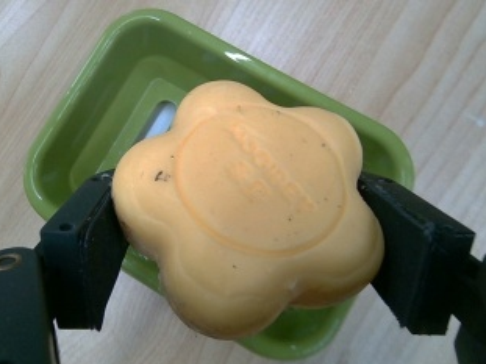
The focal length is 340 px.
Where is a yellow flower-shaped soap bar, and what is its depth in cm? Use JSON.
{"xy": [244, 211], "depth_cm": 6.4}
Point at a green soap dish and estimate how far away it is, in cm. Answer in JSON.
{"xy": [157, 57], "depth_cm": 13.8}
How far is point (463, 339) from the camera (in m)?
0.067
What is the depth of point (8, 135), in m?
0.164
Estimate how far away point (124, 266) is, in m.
0.115
